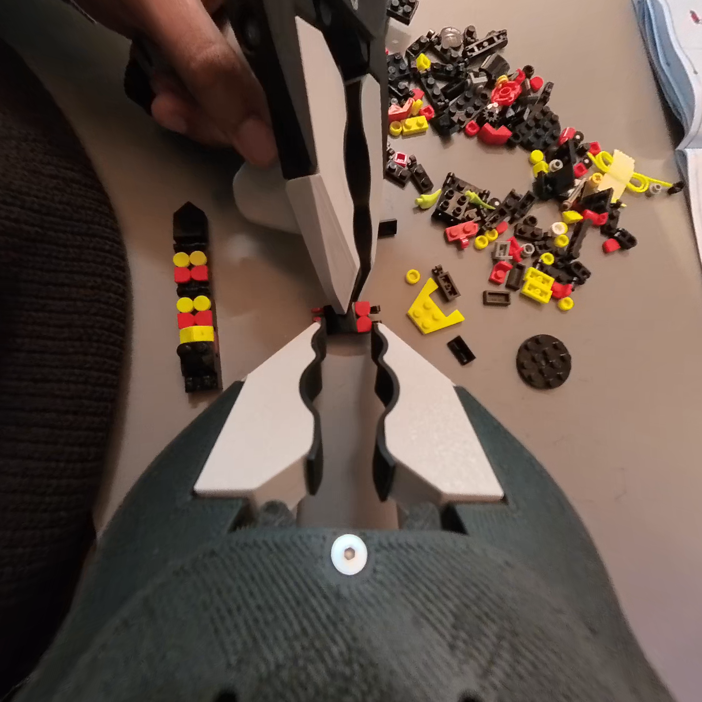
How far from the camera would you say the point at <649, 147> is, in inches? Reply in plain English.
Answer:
From the viewpoint of this photo, the point at <649, 147> is 8.0 in away.
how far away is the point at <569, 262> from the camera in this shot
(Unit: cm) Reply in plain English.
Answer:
Along the camera's viewing axis, the point at <569, 262> is 18.1 cm out.
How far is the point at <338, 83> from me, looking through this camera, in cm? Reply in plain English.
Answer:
The z-distance from the camera to the point at <338, 83> is 10.8 cm.
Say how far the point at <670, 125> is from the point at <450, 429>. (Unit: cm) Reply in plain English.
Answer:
From the point at <670, 125> to the point at <450, 429> it is 29.5 cm.
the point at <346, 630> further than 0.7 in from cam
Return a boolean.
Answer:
True
